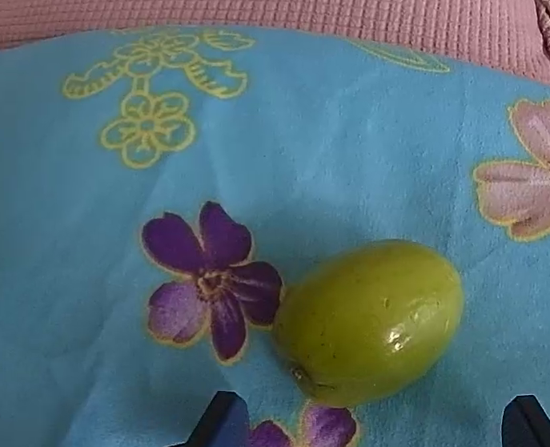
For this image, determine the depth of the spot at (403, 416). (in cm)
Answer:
12.0 cm
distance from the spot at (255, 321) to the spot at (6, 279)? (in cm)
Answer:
8.6 cm
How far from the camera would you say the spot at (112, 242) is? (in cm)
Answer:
15.1 cm
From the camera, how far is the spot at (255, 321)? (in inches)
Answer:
5.4 in
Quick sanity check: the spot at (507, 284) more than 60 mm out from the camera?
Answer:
yes
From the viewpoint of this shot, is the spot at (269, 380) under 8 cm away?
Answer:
no
